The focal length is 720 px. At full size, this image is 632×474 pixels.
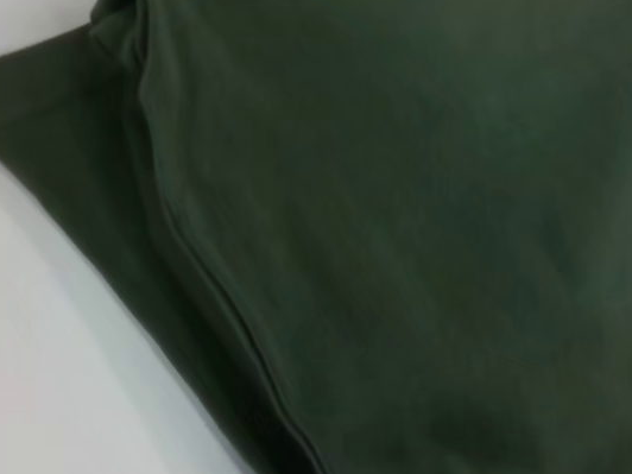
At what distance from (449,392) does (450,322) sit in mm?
22

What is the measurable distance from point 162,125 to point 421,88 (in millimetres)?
90

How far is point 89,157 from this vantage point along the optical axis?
215mm

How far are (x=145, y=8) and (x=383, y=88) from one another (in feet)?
0.257

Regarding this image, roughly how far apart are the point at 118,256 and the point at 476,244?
113mm

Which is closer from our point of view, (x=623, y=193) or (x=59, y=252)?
(x=59, y=252)

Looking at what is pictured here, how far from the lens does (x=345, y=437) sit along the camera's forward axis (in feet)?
0.660

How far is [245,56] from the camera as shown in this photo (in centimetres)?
21.4

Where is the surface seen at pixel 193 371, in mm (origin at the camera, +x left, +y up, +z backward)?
(35, -38, -203)

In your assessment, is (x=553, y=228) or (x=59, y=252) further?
(x=553, y=228)

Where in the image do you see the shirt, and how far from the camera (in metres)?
(405,228), 0.227 metres

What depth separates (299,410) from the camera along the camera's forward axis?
0.199 metres

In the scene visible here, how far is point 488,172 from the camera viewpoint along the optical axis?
247 mm

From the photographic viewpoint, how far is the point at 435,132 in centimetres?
24.3

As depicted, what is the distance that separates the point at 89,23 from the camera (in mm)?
233

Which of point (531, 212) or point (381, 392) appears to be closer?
point (381, 392)

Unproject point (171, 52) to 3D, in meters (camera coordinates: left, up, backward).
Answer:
(0.039, 0.050, -0.200)

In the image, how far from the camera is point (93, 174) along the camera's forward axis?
0.701ft
